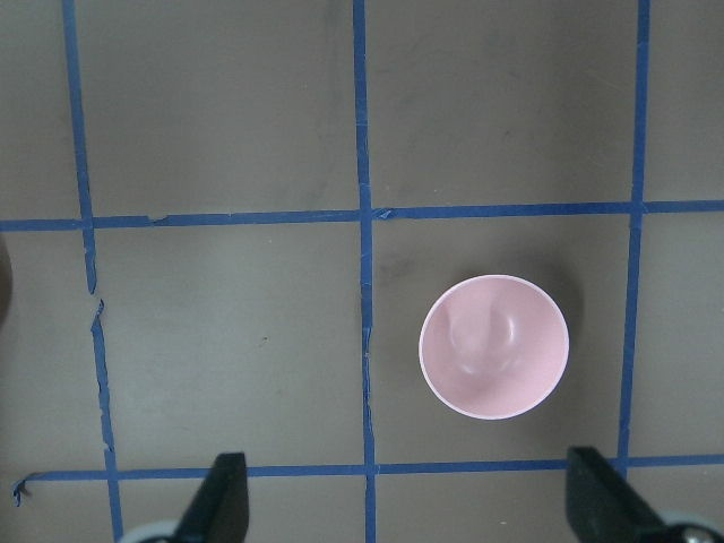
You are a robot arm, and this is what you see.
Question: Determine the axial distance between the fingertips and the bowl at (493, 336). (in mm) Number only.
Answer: 309

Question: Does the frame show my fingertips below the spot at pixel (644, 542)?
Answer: nope

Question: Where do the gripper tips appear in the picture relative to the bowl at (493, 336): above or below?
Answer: below

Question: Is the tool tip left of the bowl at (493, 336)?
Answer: yep

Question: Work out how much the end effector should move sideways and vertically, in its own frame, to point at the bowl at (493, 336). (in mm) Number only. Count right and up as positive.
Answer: 101, -31

